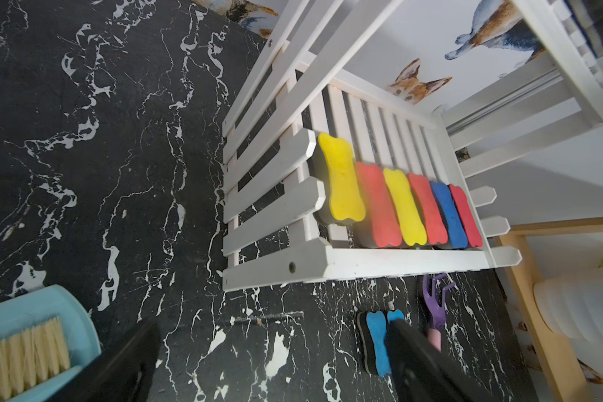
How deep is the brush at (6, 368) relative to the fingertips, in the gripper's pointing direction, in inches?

1.4

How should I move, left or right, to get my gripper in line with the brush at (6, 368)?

left

